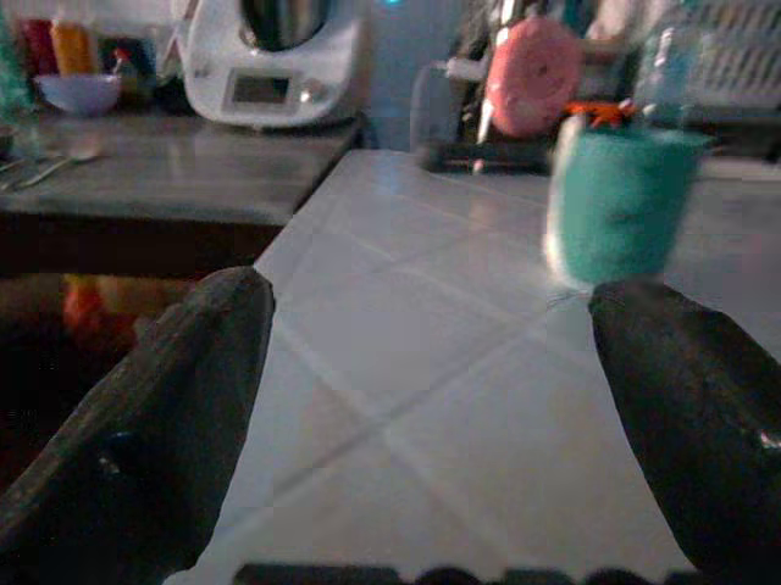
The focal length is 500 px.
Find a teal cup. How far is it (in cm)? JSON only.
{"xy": [618, 201], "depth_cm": 27.7}
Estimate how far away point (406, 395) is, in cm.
20.8
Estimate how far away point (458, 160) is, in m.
0.634
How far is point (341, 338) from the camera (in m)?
0.248
